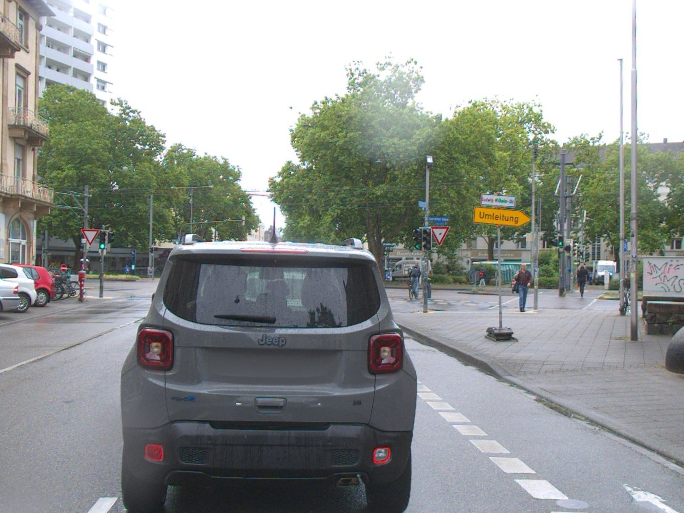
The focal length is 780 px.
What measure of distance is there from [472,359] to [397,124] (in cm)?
6123

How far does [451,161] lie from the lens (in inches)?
2805

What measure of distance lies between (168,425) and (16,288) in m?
20.2

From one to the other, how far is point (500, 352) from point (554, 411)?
16.8 ft

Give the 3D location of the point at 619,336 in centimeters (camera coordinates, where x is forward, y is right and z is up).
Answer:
(1652, 581, -161)

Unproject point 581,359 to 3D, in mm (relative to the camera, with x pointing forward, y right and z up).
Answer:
(12907, 3927, -1601)

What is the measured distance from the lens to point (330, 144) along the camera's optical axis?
73.2 metres

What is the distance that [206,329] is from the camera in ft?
14.0

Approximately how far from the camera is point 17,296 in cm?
2243

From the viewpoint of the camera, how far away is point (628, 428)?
314 inches

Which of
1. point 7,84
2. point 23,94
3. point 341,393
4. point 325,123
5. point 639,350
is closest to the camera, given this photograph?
point 341,393

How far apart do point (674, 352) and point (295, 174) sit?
66369 mm

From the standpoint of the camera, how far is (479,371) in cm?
1251

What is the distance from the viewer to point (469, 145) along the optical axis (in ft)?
238

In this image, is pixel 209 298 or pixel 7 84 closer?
pixel 209 298

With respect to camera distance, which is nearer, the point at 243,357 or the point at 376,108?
the point at 243,357

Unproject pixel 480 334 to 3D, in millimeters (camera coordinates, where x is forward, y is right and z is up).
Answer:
(17931, 3171, -1689)

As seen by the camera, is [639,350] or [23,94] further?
[23,94]

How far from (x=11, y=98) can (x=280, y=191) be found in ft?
120

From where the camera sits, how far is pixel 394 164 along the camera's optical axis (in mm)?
79974

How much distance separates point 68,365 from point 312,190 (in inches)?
2353

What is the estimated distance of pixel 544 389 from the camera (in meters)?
10.4

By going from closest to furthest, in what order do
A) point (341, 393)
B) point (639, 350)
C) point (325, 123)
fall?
point (341, 393), point (639, 350), point (325, 123)
